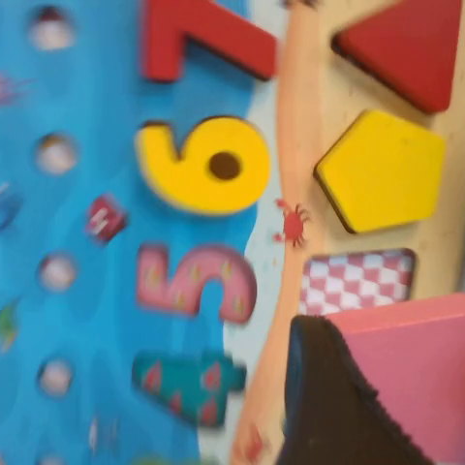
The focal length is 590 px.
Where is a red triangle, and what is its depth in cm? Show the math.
Location: (402, 47)
Endpoints: (332, 44), (455, 58)
Size in pixels = sqrt((455 - 332)^2 + (58 - 44)^2) = 124 px
True size: about 3.3 cm
Distance from the camera = focal length * true size / size in pixels = 590 * 3.3 / 124 = 15.7 cm
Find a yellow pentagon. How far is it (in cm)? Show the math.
Location: (384, 170)
Endpoints: (356, 233), (404, 119)
Size in pixels = sqrt((404 - 356)^2 + (233 - 119)^2) = 124 px
True size: about 3.5 cm
Distance from the camera = focal length * true size / size in pixels = 590 * 3.5 / 124 = 16.7 cm
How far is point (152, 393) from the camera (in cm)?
19.9
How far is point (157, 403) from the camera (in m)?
0.200
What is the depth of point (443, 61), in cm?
16.2
